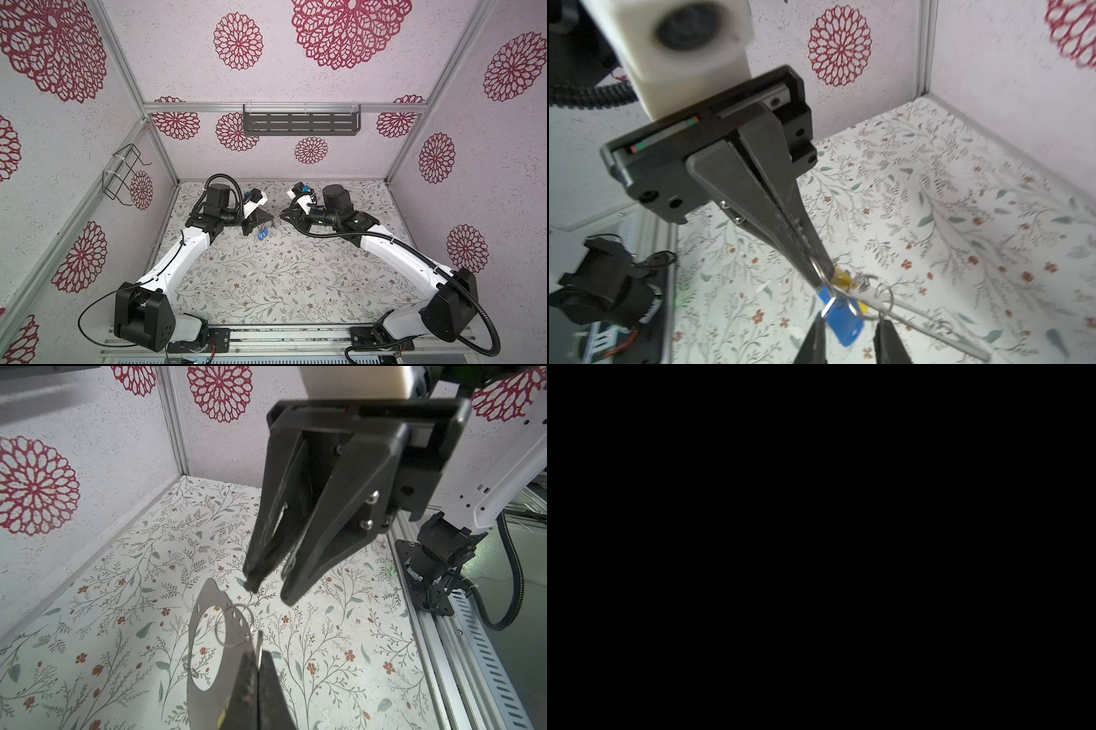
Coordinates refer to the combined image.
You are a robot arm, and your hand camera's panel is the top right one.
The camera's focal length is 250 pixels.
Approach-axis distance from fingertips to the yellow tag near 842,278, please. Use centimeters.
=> About 3.4 cm
